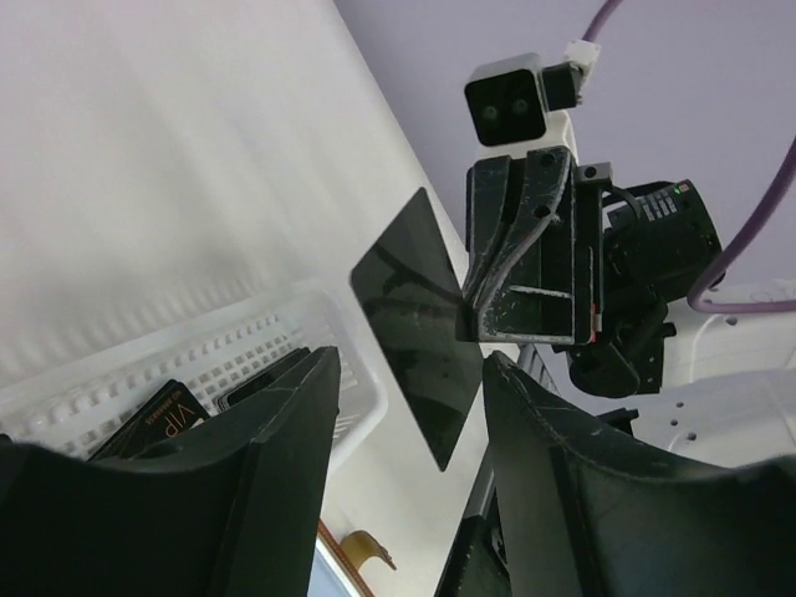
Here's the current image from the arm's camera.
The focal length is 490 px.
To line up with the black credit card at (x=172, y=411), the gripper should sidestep left.
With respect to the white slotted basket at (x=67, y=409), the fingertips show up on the right side of the frame.
